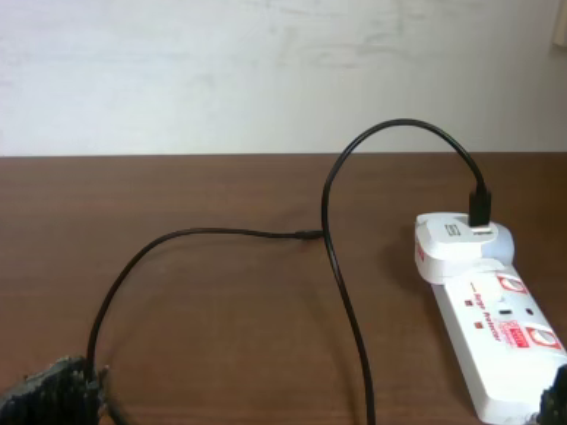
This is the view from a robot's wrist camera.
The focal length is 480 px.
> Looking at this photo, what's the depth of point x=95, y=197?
20.9 in
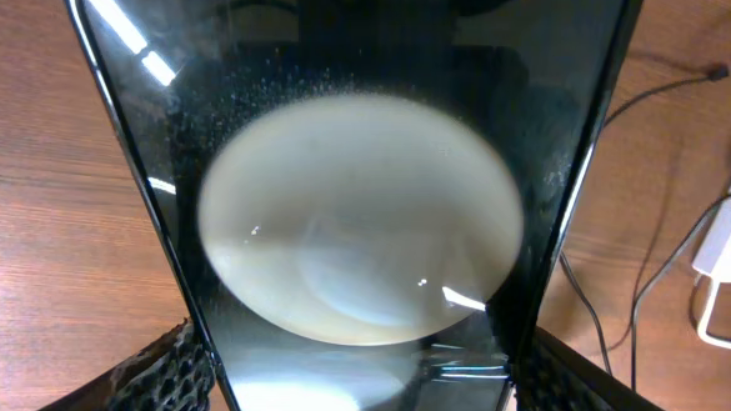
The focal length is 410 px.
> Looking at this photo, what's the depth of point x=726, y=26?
15.0 in
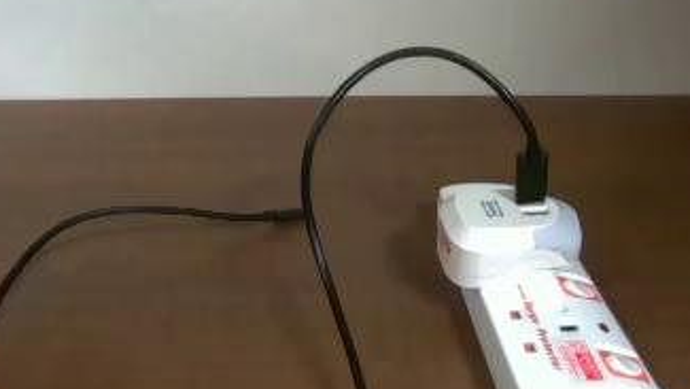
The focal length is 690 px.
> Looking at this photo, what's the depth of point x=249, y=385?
12.8 in
